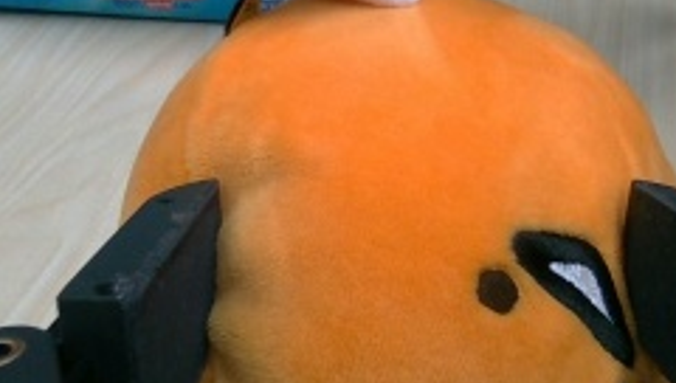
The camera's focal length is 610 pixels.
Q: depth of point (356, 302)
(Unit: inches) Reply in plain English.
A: The estimated depth of point (356, 302) from the camera is 2.9 in.
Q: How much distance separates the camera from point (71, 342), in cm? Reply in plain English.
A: The camera is separated from point (71, 342) by 6.3 cm.
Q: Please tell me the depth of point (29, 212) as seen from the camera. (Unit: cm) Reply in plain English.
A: Relative to the camera, point (29, 212) sits at a depth of 21.9 cm.
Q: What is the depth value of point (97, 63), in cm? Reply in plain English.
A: Point (97, 63) appears at a camera distance of 27.4 cm.
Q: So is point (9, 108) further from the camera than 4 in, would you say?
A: Yes
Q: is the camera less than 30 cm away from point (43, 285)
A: Yes
